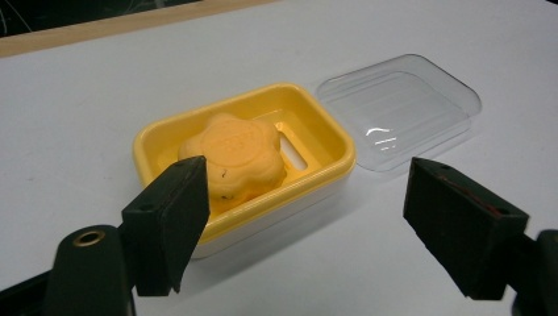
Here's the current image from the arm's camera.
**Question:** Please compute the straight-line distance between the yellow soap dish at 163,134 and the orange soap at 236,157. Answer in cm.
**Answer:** 6.4 cm

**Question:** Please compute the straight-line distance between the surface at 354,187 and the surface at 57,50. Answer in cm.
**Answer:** 33.0 cm

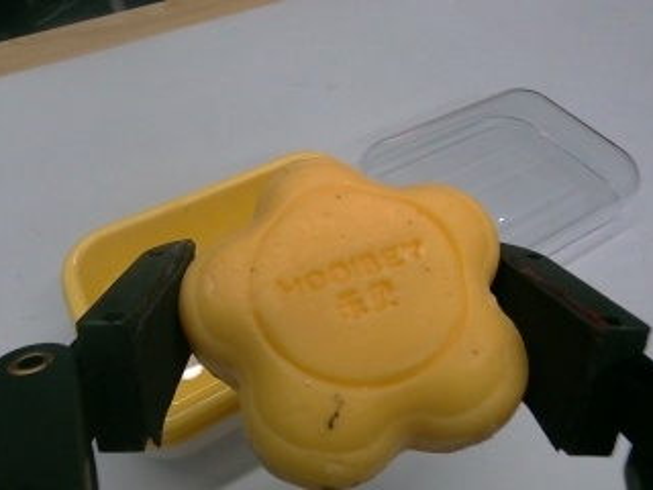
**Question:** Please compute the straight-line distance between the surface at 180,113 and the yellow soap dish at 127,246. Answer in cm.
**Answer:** 12.8 cm

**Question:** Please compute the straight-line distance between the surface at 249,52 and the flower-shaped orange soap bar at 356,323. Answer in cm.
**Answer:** 30.0 cm

